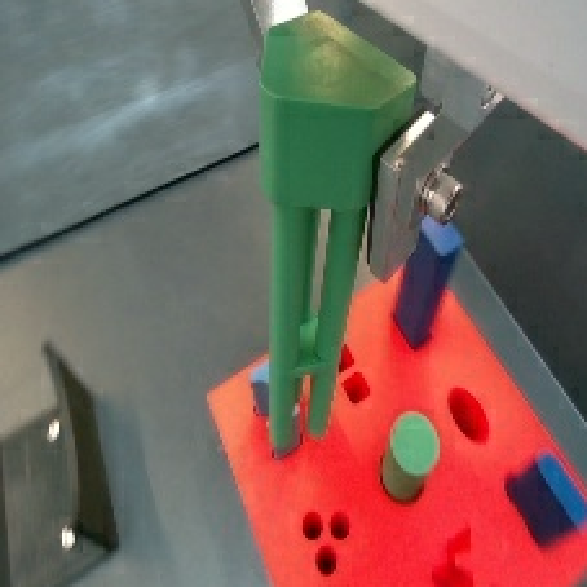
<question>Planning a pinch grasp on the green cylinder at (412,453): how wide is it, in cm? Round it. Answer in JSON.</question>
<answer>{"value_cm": 3}</answer>
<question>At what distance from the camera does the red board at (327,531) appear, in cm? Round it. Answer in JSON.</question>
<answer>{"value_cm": 29}</answer>
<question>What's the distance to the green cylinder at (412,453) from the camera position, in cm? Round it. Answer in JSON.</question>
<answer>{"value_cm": 27}</answer>
